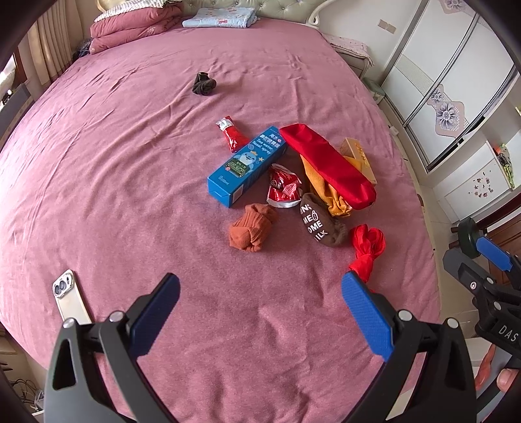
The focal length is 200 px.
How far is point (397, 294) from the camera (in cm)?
29.1
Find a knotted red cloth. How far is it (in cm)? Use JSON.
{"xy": [366, 249], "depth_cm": 28.2}
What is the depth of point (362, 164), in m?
0.357
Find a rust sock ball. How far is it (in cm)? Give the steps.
Pixel: (252, 228)
Edge pixels: (239, 249), (263, 204)
Size in the image = sqrt((263 - 239)**2 + (249 - 204)**2) = 51 px
Actual size ~ 7.2 cm
Distance from the camera = focal length * actual size / size in the image = 200 * 7.2 / 51 = 28.2 cm
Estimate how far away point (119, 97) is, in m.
0.406
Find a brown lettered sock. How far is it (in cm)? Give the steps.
Pixel: (321, 225)
Edge pixels: (301, 202), (342, 243)
Size in the image = sqrt((342 - 301)**2 + (243 - 202)**2) = 58 px
Actual size ~ 9.1 cm
Distance from the camera = focal length * actual size / size in the image = 200 * 9.1 / 58 = 31.4 cm
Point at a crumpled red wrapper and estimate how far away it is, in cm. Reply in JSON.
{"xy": [283, 190], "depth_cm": 31.9}
